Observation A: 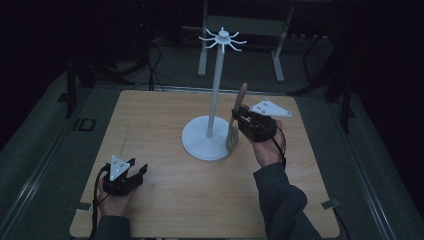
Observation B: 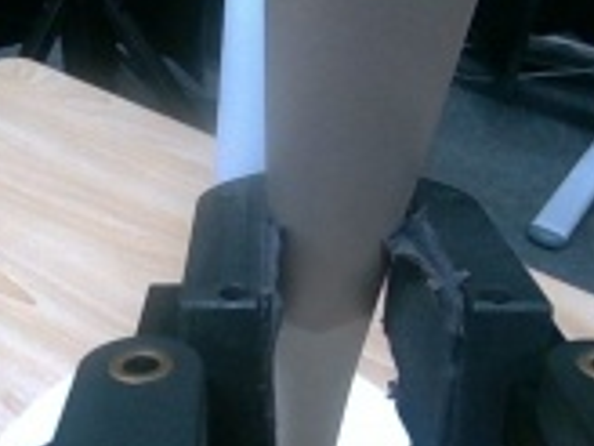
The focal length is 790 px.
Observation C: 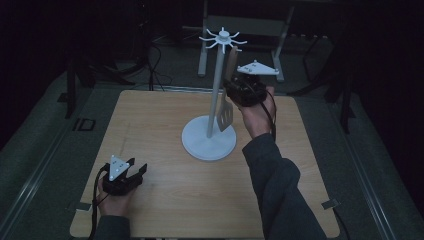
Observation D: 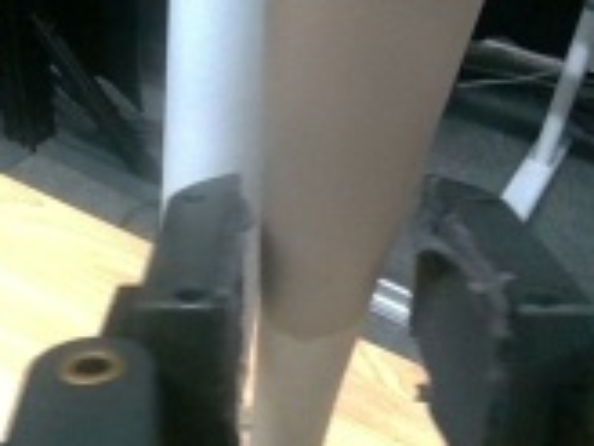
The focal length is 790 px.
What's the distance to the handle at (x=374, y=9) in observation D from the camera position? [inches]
Around 2.9in
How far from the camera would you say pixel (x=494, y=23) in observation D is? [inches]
Around 80.0in
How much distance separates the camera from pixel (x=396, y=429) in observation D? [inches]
Around 18.0in
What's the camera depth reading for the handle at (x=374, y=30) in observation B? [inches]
Around 2.9in
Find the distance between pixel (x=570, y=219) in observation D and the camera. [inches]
Around 64.6in
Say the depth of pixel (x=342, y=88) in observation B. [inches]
Around 3.1in
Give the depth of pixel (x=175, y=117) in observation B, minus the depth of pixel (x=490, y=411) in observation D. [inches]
60.4in
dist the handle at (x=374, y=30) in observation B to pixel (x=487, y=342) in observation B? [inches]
Around 1.2in
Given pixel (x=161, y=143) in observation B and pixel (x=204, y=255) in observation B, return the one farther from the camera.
Pixel (x=161, y=143) in observation B
